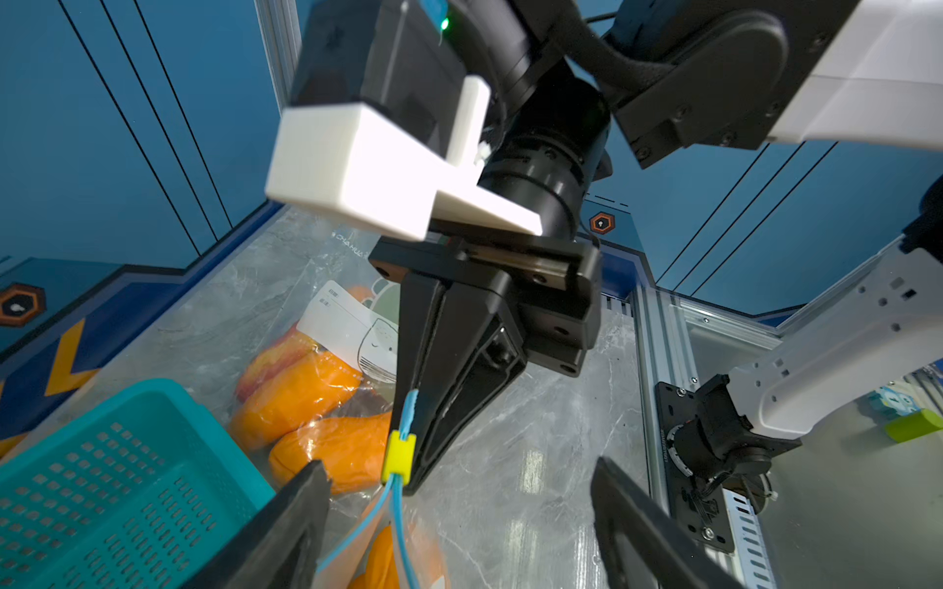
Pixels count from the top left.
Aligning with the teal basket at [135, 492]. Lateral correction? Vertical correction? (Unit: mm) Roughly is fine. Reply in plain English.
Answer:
Correction is 336mm left and 241mm down.
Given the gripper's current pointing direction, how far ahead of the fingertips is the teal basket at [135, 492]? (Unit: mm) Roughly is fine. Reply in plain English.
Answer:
About 153mm.
